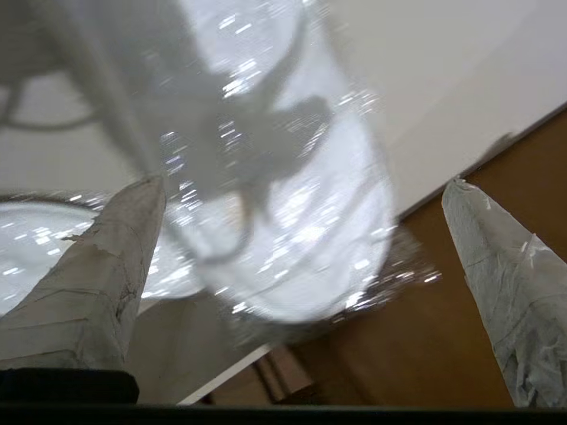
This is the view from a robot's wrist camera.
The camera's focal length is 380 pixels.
<question>How much distance separates the camera from the surface at [17, 44], in cm? Tell me briefly.</question>
<answer>29.9 cm, roughly.</answer>
<question>What distance separates the surface at [463, 156] from the camera, in cm? Answer in a sentence.</question>
<answer>I'd estimate 30.2 cm.</answer>
<question>Camera distance of the surface at [138, 369], in cm? Tell me briefly.</question>
<answer>Roughly 45.8 cm from the viewpoint.</answer>
<question>Estimate the true distance between the surface at [463, 156] and the surface at [138, 369]. I need it in cm. Tell me briefly.</question>
<answer>Roughly 42.5 cm in a straight line.</answer>
<question>If I'm looking through this camera, how far away is the surface at [540, 20], in cm? Answer in a sentence.</question>
<answer>The depth is 26.8 cm.</answer>
